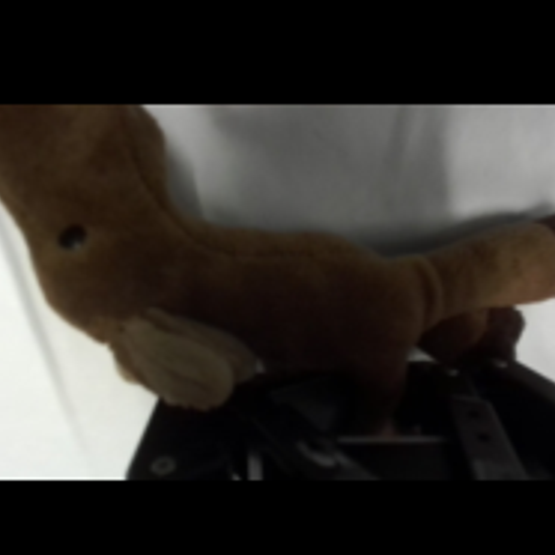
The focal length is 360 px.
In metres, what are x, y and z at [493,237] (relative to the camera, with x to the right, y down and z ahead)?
(0.076, -0.014, 0.126)

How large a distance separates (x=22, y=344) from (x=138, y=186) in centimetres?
10.9

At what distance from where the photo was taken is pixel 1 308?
0.521 ft

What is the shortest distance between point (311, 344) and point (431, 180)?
0.270 feet

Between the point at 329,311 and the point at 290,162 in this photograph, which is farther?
the point at 290,162

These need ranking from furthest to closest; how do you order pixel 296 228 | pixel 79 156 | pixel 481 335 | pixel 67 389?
pixel 67 389, pixel 296 228, pixel 481 335, pixel 79 156

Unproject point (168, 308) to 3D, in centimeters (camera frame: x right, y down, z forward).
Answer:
(-3.3, 0.9, 10.8)

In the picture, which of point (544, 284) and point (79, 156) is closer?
point (79, 156)

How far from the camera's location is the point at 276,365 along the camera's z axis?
114mm

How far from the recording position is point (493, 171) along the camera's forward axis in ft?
0.461

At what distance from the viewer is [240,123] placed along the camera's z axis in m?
0.137

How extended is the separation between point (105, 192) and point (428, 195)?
4.54 inches

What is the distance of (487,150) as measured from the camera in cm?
13.8

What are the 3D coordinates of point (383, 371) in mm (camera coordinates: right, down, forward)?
(33, 30, 111)

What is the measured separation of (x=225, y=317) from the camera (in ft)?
0.363

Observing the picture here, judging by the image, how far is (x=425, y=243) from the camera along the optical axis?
149 mm

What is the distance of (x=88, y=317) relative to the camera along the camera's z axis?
10.6 centimetres

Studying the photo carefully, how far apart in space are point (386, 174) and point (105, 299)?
0.109m

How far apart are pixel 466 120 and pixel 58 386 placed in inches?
8.21

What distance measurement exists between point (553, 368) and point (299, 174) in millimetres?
149

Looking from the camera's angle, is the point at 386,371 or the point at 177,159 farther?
the point at 177,159

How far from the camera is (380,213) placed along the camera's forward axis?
14.6 centimetres

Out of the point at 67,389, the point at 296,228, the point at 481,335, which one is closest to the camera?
the point at 481,335
